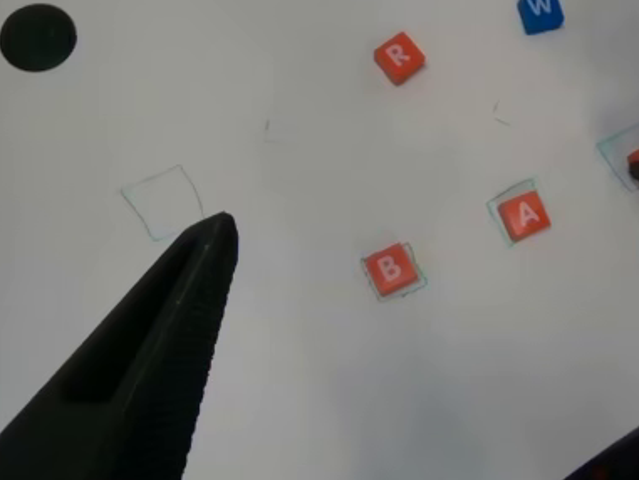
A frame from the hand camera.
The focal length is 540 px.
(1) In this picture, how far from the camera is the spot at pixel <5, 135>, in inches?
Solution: Maybe 17.8 inches.
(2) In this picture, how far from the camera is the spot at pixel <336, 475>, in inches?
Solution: Maybe 15.1 inches.
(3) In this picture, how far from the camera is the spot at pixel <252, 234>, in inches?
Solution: Maybe 16.7 inches.
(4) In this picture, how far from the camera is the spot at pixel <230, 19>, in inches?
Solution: Maybe 18.1 inches.
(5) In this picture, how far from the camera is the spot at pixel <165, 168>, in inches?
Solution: Maybe 17.3 inches.
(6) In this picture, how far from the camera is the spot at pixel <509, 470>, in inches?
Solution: Maybe 14.8 inches.
